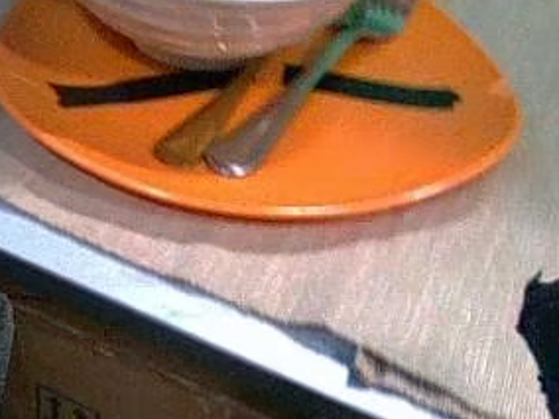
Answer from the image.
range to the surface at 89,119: 330mm
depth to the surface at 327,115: 363mm
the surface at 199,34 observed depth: 316mm
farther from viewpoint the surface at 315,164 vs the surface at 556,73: the surface at 556,73
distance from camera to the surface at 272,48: 338mm
